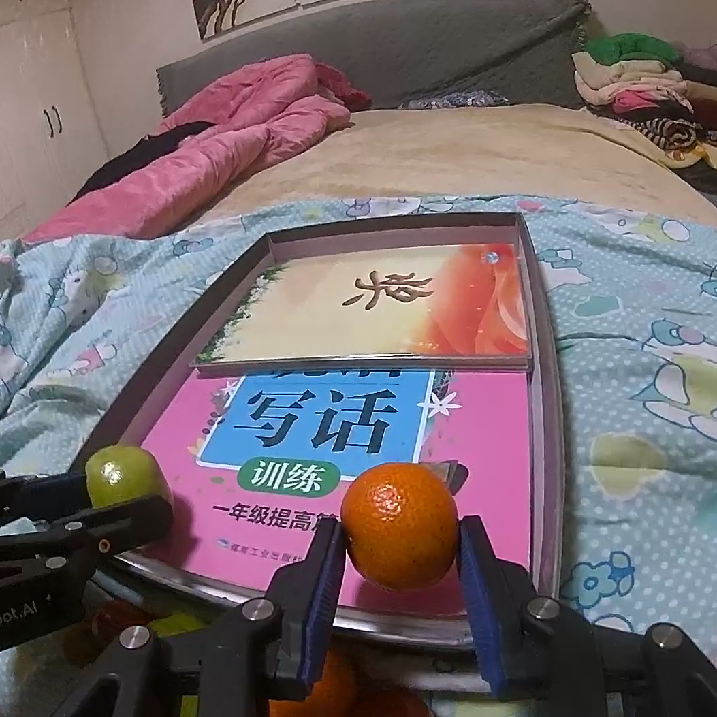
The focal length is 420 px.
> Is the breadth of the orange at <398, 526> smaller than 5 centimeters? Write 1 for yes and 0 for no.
1
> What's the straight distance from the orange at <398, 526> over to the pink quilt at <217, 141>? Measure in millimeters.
About 894 millimeters apart.
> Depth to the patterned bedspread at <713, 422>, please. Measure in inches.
Approximately 5.9 inches.
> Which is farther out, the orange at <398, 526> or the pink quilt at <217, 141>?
The pink quilt is deeper.
